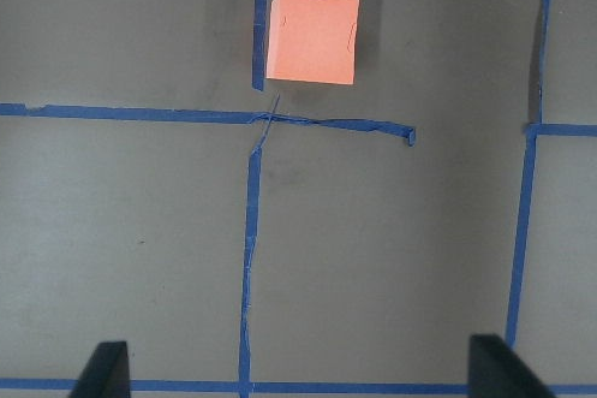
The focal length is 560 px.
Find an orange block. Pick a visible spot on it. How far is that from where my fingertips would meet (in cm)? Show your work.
Where the fingertips would meet: at (295, 350), depth ≈ 16.0 cm
Orange block: at (311, 48), depth ≈ 40.4 cm
Forward = object depth − fingertip depth = 40.4 − 16.0 = 24.4 cm
Right of the fingertips ≈ 3.1 cm
Down from the fingertips ≈ -13.1 cm
Straight-line distance = √(forward² + right² + down²) = √(24.4² + 3.1² + (-13.1)²) = 27.9 cm
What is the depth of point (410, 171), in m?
0.48
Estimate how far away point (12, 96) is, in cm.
45.4
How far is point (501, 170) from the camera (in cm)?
48.0
